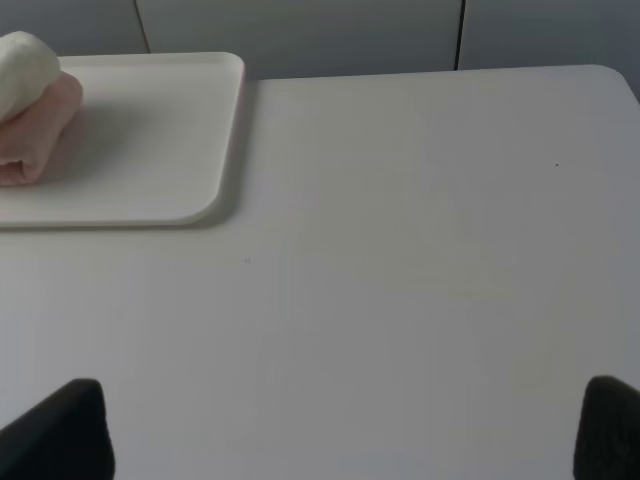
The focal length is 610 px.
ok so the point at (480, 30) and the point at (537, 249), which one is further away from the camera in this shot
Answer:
The point at (480, 30).
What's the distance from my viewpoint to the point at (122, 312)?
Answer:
~45.0 cm.
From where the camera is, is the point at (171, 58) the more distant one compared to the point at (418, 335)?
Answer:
Yes.
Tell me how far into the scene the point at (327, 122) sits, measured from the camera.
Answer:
~59.8 cm.
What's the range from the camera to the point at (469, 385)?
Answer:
~40.4 cm.
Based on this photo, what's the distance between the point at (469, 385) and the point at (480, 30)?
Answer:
~44.5 cm.
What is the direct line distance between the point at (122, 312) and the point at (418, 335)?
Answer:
~21.5 cm.
